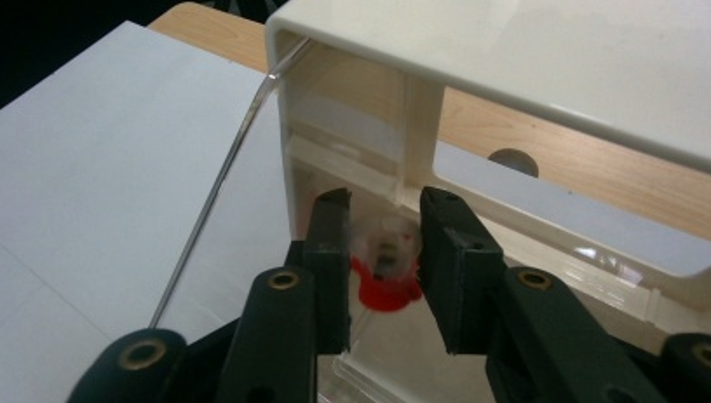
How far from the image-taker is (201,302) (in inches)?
11.85

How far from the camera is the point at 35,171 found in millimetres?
385

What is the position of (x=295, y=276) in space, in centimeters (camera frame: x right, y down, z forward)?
(-1.2, 1.4, 7.3)

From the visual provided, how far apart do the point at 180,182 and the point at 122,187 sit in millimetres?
58

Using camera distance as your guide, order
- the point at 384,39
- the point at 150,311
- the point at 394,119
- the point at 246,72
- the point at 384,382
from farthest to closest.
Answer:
the point at 246,72 → the point at 150,311 → the point at 384,382 → the point at 394,119 → the point at 384,39

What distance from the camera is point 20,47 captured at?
770mm

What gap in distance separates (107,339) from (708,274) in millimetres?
363

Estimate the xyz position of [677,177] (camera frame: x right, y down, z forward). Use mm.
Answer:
(297, -23, 350)

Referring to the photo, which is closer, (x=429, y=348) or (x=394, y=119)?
(x=394, y=119)

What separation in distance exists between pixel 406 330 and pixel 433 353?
0.077 ft

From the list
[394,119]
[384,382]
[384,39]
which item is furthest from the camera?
[384,382]

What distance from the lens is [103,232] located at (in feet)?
1.119

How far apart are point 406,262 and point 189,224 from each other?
0.296 metres

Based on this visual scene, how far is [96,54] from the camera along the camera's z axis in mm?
484

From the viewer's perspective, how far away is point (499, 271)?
0.076 meters

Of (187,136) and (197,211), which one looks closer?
(197,211)

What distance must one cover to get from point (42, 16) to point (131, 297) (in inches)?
32.72

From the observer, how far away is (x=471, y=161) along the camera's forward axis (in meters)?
0.354

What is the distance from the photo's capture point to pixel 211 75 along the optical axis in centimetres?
44.7

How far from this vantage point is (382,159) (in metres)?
0.143

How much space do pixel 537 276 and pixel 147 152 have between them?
40.9cm

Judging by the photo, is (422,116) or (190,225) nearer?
(422,116)

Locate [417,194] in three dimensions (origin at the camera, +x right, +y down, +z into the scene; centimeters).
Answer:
(3.0, -0.3, 18.4)
